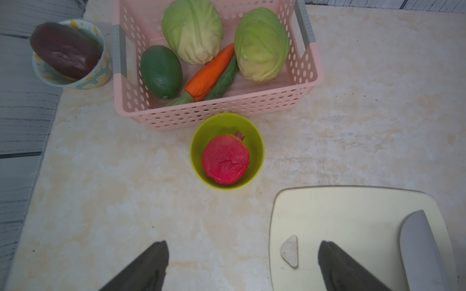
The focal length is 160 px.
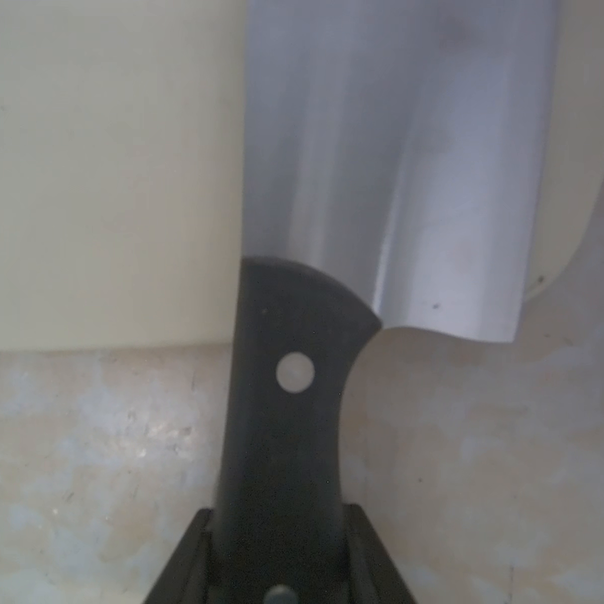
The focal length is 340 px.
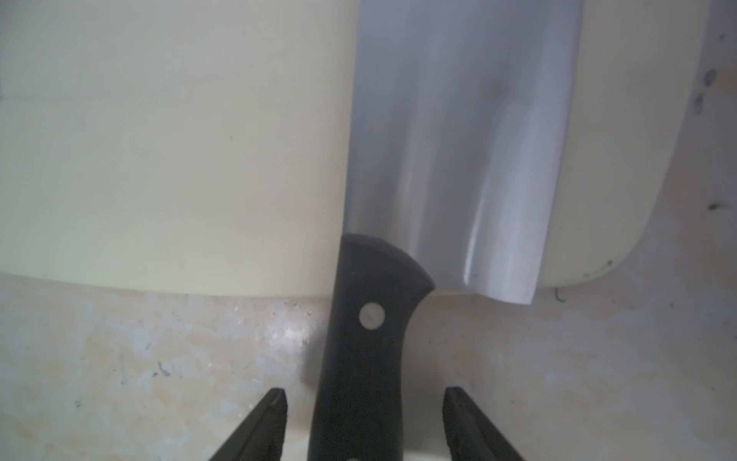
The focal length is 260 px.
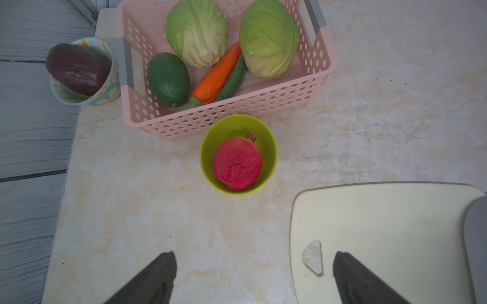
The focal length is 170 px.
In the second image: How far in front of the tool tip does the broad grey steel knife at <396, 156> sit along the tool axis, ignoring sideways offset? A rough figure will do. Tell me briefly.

About 2 cm, forward only.

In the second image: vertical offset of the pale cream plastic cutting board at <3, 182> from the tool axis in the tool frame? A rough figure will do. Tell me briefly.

Move 8 cm up.

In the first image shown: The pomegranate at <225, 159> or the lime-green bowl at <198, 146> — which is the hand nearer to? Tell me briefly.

the pomegranate

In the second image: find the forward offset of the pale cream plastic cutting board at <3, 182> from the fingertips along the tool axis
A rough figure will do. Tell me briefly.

Estimated 3 cm.

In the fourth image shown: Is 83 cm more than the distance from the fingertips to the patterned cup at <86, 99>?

yes

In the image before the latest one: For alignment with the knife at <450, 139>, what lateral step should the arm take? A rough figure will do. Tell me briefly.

3 cm to the right, more or less.

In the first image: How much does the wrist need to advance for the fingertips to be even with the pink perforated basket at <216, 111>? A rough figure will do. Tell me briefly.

Around 19 cm forward.

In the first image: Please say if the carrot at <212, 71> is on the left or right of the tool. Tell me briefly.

Hmm, left.

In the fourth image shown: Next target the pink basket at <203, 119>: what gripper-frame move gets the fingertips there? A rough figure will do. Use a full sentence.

Travel 7 cm to the left, 2 cm up and 19 cm forward.

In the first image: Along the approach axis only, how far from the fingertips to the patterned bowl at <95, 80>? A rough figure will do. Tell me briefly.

Something like 24 cm.

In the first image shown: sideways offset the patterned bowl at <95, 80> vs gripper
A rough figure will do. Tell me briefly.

Looks like 24 cm to the left.

